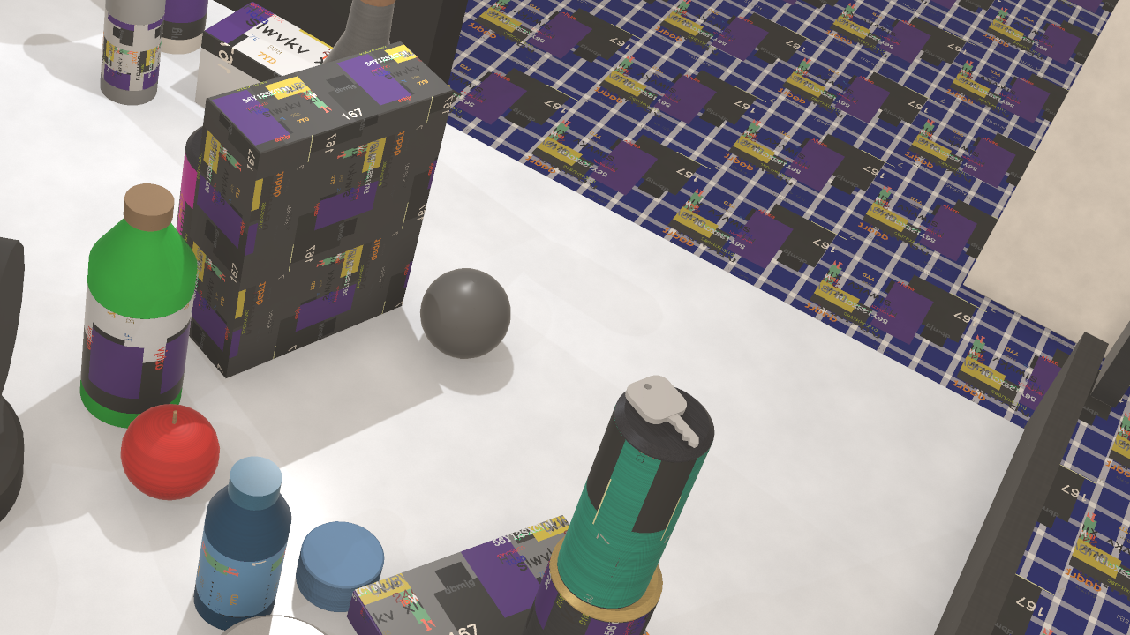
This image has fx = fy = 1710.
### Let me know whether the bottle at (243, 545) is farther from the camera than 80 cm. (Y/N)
Y

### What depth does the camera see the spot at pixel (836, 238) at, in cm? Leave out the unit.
282.2

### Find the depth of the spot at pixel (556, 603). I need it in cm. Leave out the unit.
95.5

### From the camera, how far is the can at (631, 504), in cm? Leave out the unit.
87.9

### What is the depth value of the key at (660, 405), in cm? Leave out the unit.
86.9

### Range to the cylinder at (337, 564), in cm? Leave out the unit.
107.5

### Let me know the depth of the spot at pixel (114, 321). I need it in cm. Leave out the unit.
108.0

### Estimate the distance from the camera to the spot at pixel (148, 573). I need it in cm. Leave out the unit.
106.9

